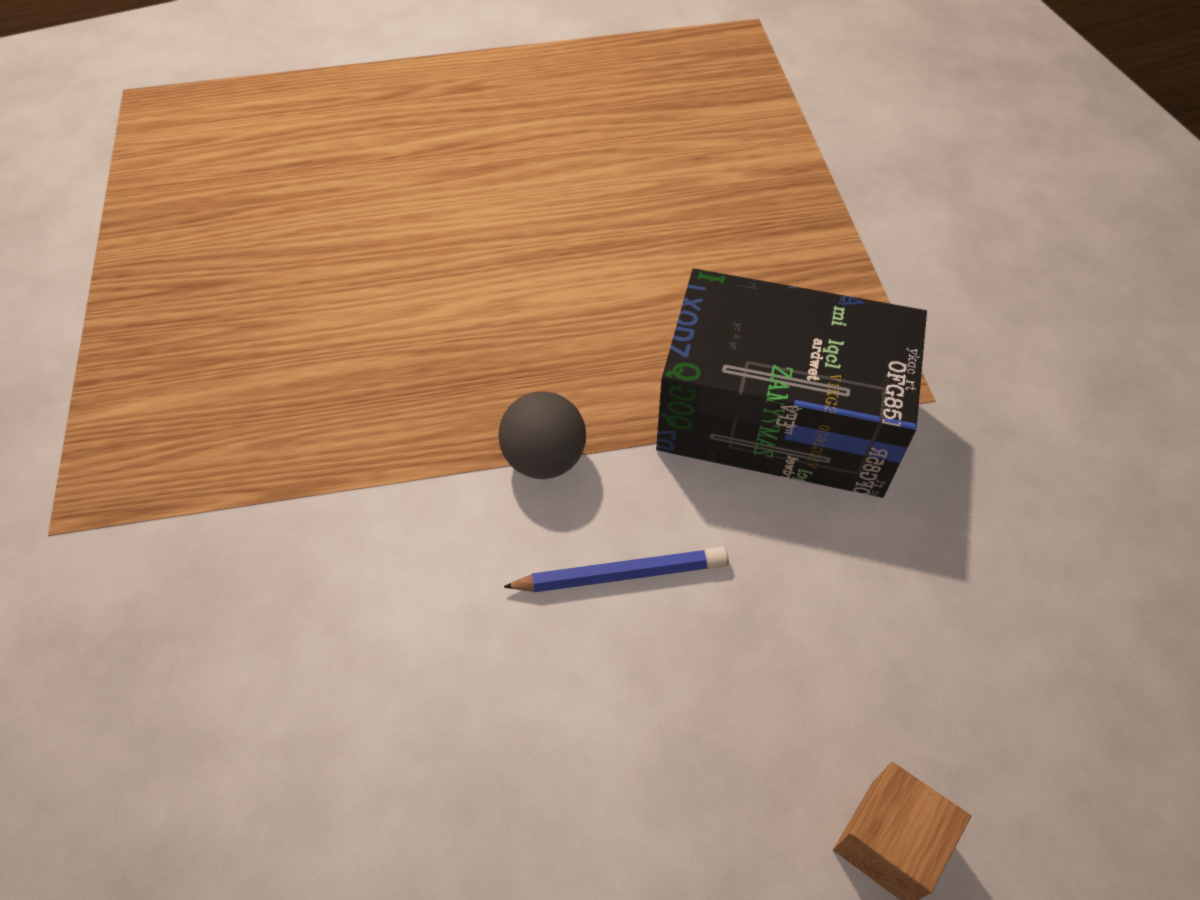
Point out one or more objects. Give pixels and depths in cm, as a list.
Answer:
- pencil [623, 570]: 43.0 cm
- block [902, 834]: 34.4 cm

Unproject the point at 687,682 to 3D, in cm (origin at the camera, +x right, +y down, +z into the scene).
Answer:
(3.8, 10.2, 41.0)

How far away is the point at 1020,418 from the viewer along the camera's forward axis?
48.6 centimetres

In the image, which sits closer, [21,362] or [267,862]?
[267,862]

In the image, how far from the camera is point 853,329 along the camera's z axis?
440mm

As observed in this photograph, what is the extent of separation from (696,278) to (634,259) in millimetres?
99

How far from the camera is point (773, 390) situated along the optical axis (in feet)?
1.380

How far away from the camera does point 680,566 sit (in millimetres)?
432

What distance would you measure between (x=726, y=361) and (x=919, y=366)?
8.8cm

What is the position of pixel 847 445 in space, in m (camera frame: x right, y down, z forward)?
(0.114, -0.002, 0.431)

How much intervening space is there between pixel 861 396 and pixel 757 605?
4.17 inches

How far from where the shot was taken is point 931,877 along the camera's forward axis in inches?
13.23

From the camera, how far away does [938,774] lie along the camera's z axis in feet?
1.272

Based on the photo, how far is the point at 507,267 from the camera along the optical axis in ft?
1.796

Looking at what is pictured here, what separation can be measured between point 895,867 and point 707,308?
9.88 inches

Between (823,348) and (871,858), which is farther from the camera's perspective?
(823,348)

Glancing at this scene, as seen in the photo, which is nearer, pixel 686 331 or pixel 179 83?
pixel 686 331

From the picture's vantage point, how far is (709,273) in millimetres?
460
